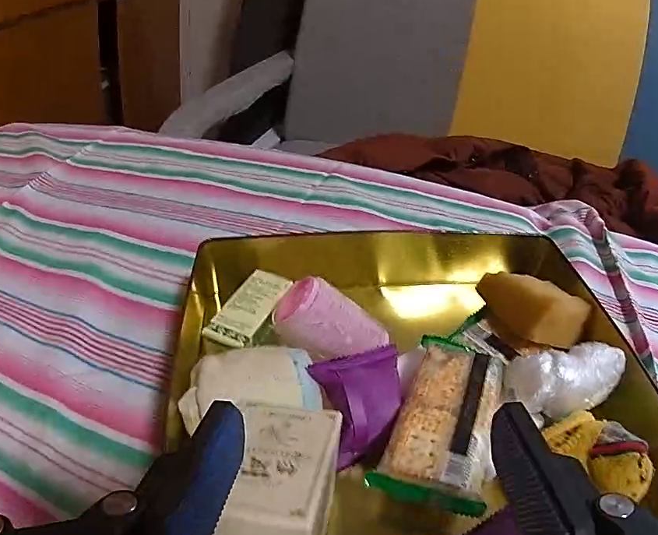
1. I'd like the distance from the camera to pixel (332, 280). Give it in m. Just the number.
0.37
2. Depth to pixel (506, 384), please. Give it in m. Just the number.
0.26
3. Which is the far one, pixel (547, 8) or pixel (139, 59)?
pixel (139, 59)
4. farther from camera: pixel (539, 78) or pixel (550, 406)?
pixel (539, 78)
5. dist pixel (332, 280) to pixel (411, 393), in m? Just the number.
0.14
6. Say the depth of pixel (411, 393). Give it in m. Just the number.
0.25
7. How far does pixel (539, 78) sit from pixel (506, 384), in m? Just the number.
0.83
